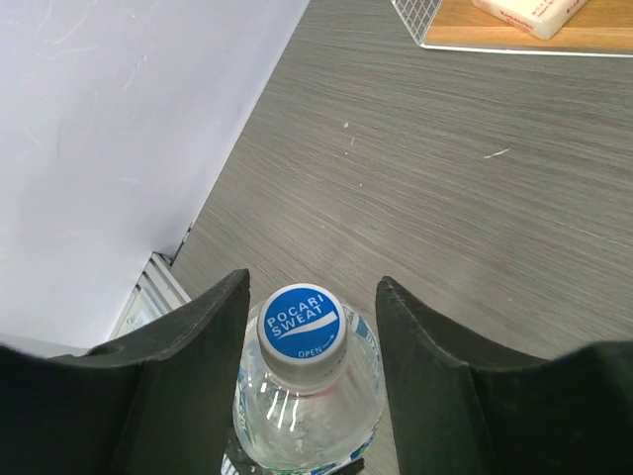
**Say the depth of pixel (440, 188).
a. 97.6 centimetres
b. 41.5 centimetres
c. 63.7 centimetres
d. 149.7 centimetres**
b.

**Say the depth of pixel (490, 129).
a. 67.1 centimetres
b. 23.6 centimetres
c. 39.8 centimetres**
c.

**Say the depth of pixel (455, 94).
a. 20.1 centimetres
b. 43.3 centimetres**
b.

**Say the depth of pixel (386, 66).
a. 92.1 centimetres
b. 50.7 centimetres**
b.

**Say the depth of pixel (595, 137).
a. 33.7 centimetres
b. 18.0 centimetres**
a.

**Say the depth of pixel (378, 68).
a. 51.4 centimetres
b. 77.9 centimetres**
a.

